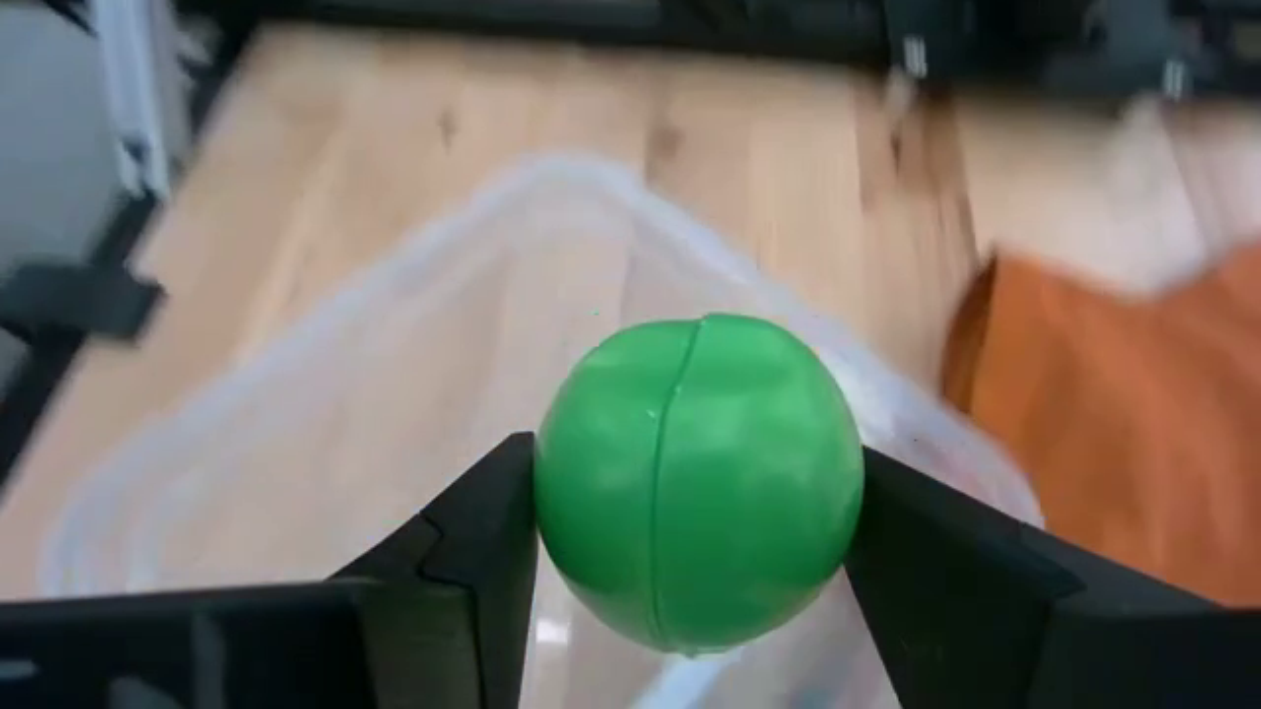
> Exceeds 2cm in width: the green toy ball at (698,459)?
Yep.
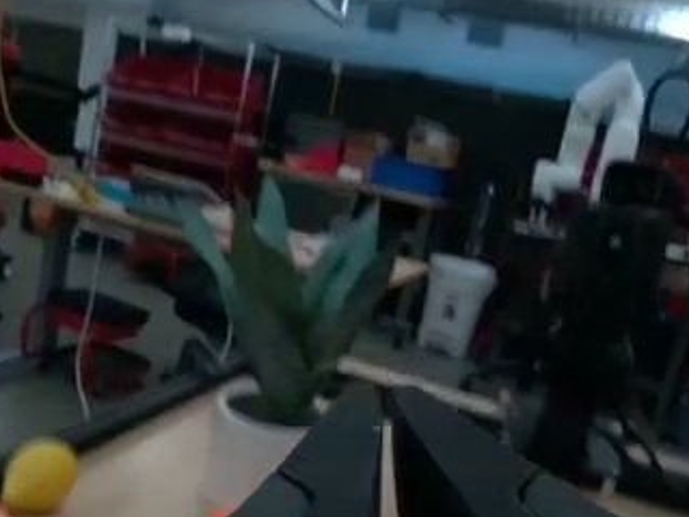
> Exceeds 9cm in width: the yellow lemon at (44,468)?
Nope.
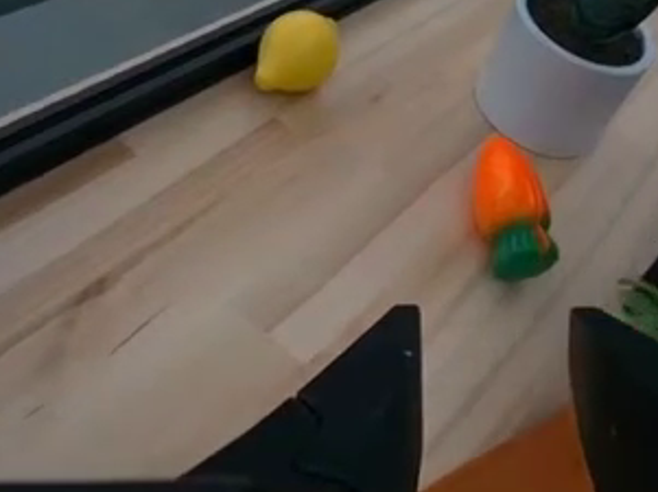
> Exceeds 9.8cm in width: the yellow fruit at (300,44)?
Nope.
